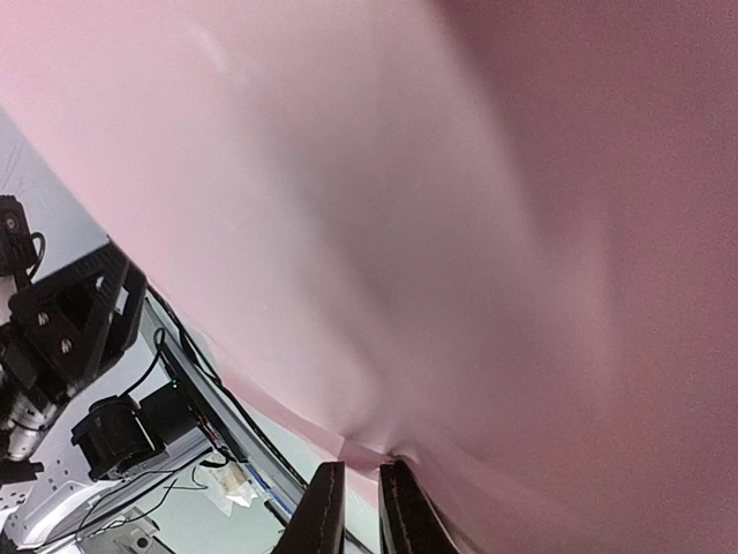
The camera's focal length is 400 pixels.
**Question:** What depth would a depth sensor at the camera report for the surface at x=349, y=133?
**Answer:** About 7.5 cm from the camera.

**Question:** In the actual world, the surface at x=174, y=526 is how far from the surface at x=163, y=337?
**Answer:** It's about 57.2 cm.

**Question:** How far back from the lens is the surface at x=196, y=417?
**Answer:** Close to 41.2 cm.

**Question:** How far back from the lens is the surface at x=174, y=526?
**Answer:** Approximately 70.8 cm.

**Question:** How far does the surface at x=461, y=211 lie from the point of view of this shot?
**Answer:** Around 7.0 cm.

